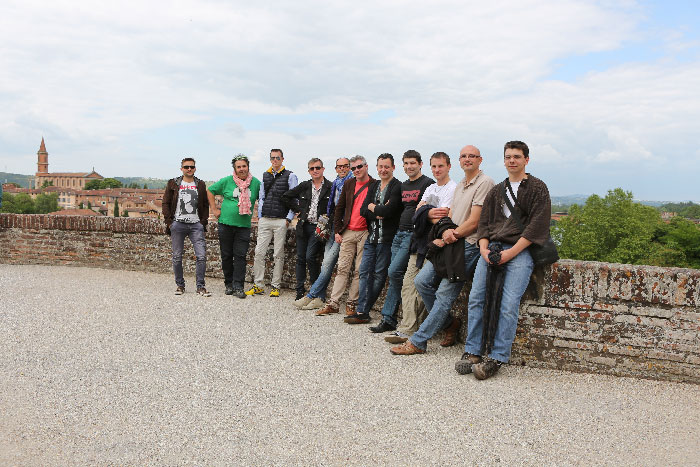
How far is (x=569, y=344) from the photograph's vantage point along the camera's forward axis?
4.70 meters

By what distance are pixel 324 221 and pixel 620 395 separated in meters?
3.99

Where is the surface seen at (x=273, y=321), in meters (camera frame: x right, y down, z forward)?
(-0.90, 1.03, 6.31)

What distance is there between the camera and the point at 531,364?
4801 millimetres

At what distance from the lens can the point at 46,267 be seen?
32.3 feet

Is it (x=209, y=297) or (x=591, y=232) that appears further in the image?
(x=591, y=232)

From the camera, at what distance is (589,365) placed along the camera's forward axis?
15.3ft

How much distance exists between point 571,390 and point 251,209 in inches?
199

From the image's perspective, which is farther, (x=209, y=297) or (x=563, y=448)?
(x=209, y=297)

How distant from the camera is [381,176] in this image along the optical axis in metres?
6.28

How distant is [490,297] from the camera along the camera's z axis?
470 cm

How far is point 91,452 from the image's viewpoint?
3.17 metres

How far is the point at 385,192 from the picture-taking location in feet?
20.3

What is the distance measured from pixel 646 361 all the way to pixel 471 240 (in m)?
1.77

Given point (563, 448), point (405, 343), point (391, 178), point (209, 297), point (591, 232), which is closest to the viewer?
point (563, 448)

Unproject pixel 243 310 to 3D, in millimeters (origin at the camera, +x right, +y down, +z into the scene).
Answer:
(-1351, 977, 6840)

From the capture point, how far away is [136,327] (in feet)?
19.4

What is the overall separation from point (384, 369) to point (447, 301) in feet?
2.94

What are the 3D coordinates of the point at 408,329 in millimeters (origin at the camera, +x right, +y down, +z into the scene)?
(609, 999, 5613)

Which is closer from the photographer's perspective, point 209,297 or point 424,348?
point 424,348

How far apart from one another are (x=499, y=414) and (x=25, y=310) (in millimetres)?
5715

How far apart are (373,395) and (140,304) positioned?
4.12 m

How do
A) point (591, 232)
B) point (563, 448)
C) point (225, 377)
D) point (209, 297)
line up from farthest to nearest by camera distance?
1. point (591, 232)
2. point (209, 297)
3. point (225, 377)
4. point (563, 448)
